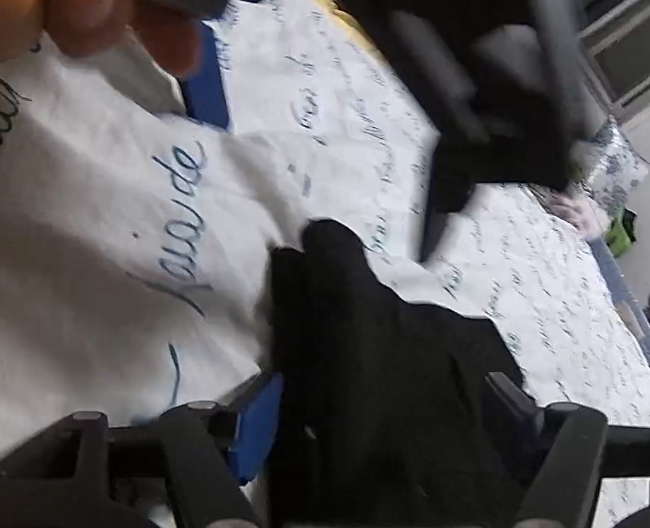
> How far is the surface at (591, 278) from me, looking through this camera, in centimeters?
Roughly 66.8 centimeters from the viewpoint.
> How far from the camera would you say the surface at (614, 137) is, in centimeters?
239.4 centimeters, roughly.
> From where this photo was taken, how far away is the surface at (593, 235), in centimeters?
Roughly 142.5 centimeters.
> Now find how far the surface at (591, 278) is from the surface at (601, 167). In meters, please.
The distance is about 2.101 meters.
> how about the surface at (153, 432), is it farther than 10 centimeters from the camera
No.
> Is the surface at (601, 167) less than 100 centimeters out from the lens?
No.
